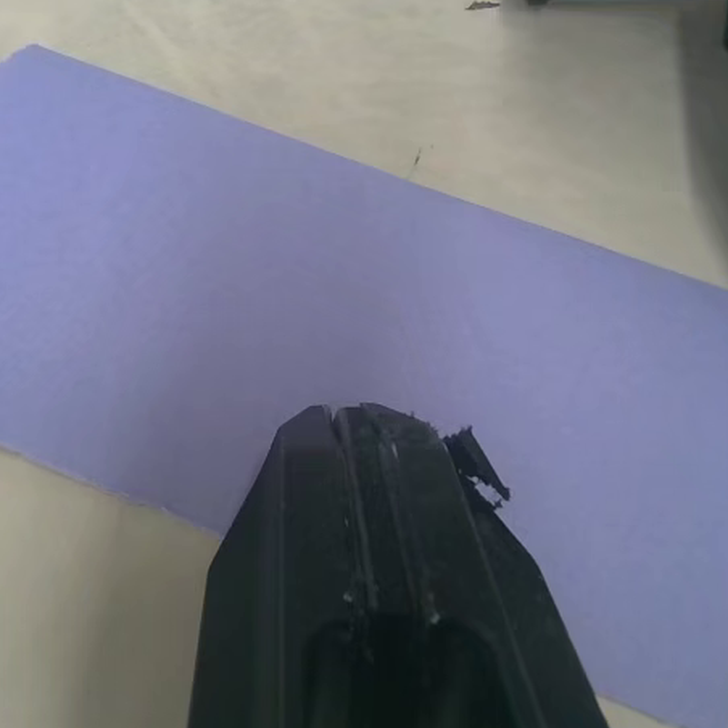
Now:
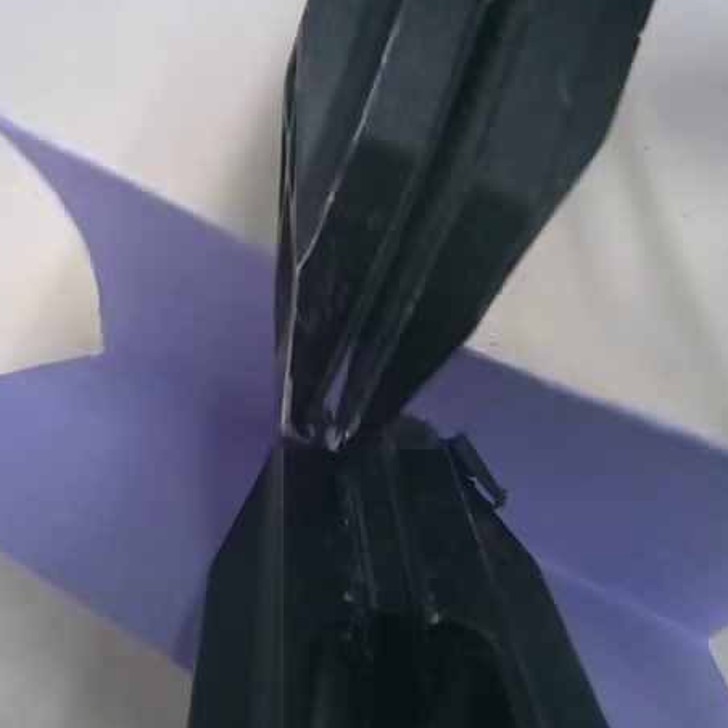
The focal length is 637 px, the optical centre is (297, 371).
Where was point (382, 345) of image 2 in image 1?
moved
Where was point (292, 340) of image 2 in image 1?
moved
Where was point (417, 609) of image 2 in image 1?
on the gripper
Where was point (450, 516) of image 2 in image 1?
on the gripper
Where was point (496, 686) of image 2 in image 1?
on the gripper
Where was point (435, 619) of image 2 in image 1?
on the gripper
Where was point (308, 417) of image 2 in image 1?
on the gripper
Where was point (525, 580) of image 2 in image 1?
on the gripper
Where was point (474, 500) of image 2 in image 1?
on the gripper
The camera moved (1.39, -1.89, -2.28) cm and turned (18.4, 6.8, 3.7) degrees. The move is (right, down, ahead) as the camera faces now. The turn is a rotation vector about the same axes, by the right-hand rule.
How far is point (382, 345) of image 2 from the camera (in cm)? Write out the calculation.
Match in image 1: it moved, so can't triangulate
Depth by eye ≈ 6.3 cm
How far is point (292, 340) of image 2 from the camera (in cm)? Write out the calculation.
Match in image 1: it moved, so can't triangulate
Depth by eye ≈ 6.8 cm
